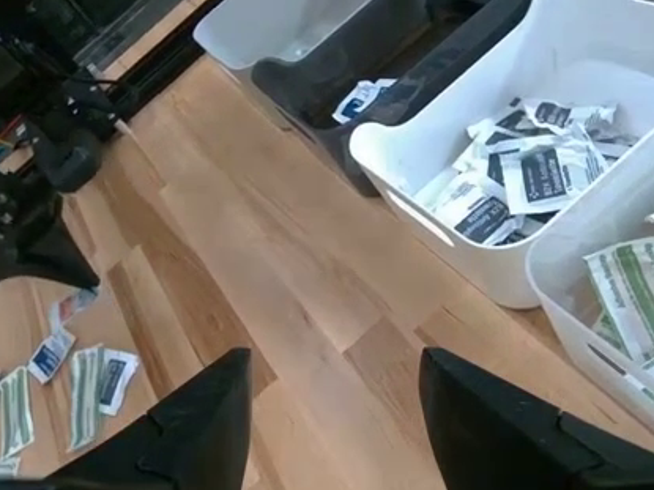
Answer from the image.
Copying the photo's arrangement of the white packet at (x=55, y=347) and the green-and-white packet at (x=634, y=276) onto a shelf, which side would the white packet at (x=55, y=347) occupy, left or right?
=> left
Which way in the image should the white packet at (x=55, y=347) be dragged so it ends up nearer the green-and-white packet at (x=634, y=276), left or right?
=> right
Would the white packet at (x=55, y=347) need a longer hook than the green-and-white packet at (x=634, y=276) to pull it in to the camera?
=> yes
